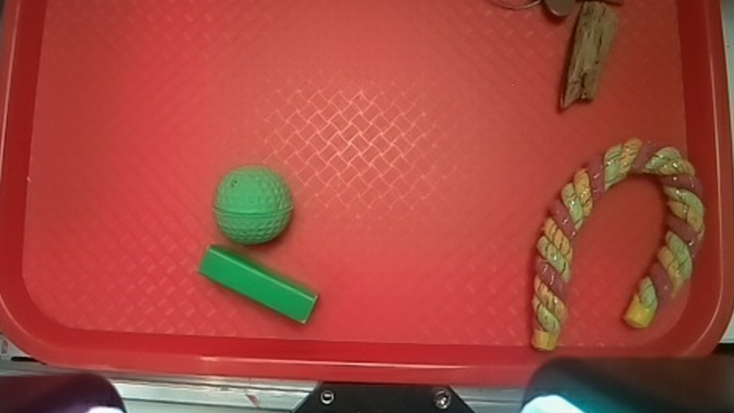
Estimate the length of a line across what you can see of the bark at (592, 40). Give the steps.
Actual size: about 6.0 cm
Edges: (577, 102), (602, 3)
Size in the image = sqrt((602 - 577)^2 + (102 - 3)^2) = 102 px
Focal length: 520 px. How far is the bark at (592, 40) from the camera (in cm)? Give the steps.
Depth = focal length * actual size / size in the image = 520 * 6.0 / 102 = 30.6 cm
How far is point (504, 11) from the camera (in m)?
0.30
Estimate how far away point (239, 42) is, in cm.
30.5
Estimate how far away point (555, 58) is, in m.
0.30
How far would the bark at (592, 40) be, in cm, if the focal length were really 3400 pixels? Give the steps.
Depth = focal length * actual size / size in the image = 3400 * 6.0 / 102 = 200.0 cm
